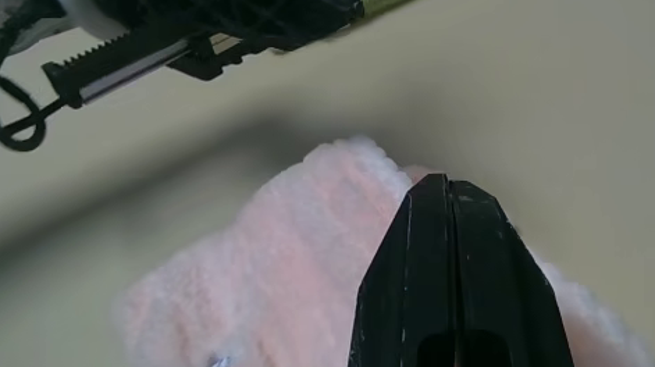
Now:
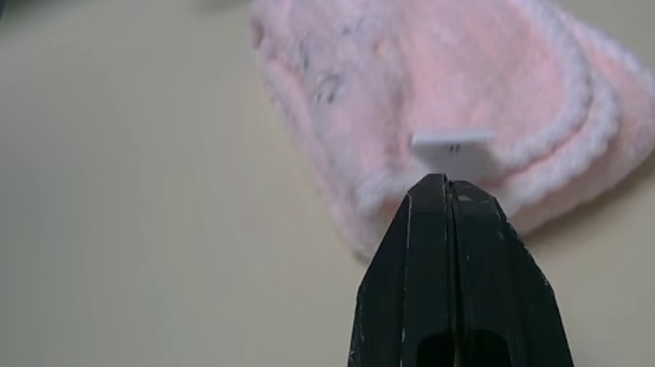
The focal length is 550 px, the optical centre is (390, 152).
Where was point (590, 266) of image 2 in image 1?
out of view
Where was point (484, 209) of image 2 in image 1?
on the gripper
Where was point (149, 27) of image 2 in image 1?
[28, 314]
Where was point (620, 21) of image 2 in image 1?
[601, 213]
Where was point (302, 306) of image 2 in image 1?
out of view
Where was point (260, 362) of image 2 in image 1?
out of view
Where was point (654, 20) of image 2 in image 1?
[642, 203]
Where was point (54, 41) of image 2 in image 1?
out of view
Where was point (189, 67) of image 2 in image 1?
out of view
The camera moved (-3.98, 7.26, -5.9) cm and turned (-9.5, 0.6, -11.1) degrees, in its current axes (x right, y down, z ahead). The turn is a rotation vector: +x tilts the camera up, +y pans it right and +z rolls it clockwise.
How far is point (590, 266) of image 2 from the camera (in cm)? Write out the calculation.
In image 1: out of view, so can't triangulate
Estimated depth: about 18.4 cm
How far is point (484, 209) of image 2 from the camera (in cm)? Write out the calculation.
In image 1: it moves with the camera, so can't triangulate
Estimated depth: about 10.3 cm
